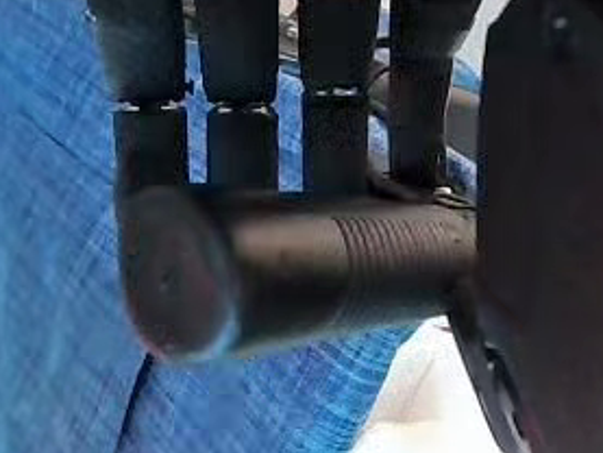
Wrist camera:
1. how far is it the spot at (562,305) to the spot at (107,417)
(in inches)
Around 12 inches
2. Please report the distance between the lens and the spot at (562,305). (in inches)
Around 3 inches
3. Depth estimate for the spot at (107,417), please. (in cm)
Around 33 centimeters
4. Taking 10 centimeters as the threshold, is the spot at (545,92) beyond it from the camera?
No
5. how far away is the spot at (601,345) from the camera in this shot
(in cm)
Around 6 centimeters
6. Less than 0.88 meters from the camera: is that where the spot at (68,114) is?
Yes
